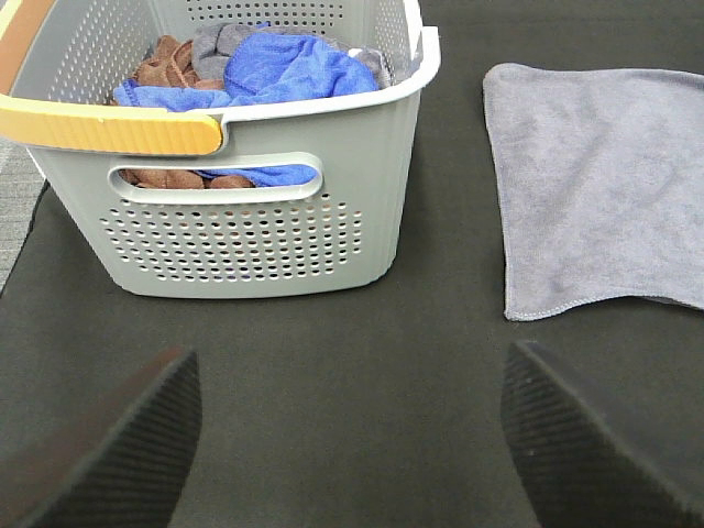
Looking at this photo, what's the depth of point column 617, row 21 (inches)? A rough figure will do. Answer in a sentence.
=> The scene depth at point column 617, row 21 is 27 in.
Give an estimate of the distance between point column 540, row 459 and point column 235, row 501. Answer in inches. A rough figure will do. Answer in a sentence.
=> distance from point column 540, row 459 to point column 235, row 501 is roughly 11 in
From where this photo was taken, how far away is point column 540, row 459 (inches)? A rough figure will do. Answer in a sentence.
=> Point column 540, row 459 appears at a camera distance of 4 in.
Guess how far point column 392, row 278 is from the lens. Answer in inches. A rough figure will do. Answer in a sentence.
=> From the lens, point column 392, row 278 is about 17 in away.
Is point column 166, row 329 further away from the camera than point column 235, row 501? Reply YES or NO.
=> YES.
